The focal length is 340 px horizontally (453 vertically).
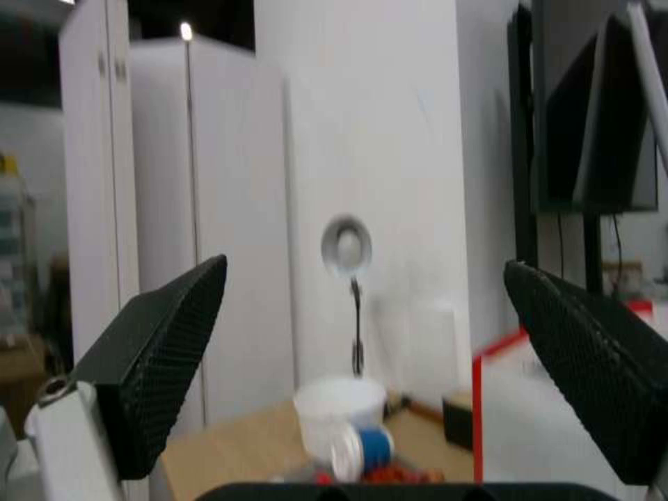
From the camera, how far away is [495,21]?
2.942 feet

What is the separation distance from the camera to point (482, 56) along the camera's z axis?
2.857 ft

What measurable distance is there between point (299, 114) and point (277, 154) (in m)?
0.151

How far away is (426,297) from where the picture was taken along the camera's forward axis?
3.039 ft

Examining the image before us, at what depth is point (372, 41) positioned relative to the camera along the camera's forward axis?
3.417 feet

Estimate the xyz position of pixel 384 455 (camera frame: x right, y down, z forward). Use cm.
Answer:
(9.6, 30.4, 66.9)

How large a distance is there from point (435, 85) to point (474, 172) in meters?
0.200

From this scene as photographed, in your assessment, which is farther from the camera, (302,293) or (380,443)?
(302,293)

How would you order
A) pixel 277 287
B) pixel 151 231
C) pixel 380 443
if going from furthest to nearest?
pixel 277 287 > pixel 151 231 > pixel 380 443

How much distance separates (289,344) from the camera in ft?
4.696

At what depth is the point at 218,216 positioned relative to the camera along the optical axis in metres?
1.243

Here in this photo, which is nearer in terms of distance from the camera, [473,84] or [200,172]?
[473,84]

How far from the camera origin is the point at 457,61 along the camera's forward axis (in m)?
0.826

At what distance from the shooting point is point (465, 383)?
32.85 inches

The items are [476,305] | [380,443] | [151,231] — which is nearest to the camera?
[380,443]

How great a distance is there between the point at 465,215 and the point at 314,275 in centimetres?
66.4

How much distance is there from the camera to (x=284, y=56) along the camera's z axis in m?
1.448

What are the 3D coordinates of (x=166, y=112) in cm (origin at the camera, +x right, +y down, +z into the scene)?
(-58.5, -36.4, 114.6)

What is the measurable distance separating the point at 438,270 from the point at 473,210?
0.146 metres

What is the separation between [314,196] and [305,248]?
0.170 meters

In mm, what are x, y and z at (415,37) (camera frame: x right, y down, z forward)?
(219, -445, 918)

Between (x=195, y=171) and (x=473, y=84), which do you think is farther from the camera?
(x=195, y=171)

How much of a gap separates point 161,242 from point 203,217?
15.2 cm
